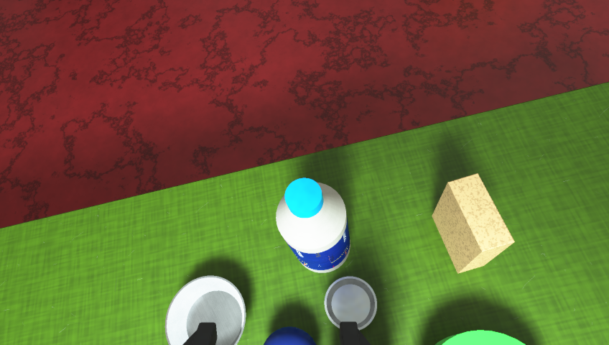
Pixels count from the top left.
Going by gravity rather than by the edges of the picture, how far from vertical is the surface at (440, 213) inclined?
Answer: 0°.
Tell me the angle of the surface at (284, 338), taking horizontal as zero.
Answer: 39°.
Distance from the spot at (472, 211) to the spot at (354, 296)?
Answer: 15 cm.
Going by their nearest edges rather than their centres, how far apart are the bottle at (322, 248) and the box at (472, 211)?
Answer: 10 cm.
